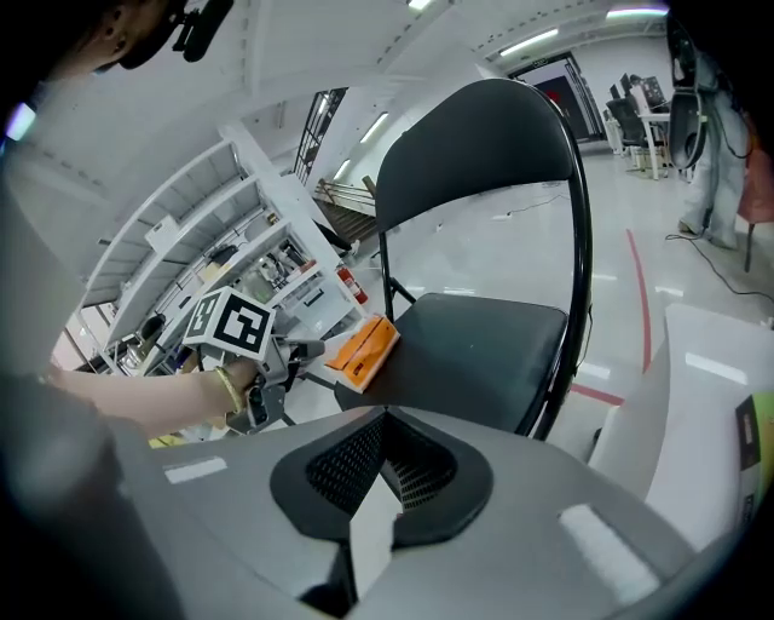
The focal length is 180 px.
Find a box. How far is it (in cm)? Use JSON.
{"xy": [362, 349], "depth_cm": 35.7}
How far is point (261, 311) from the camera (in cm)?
18.4
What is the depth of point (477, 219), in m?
2.058
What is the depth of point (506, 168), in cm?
17.5
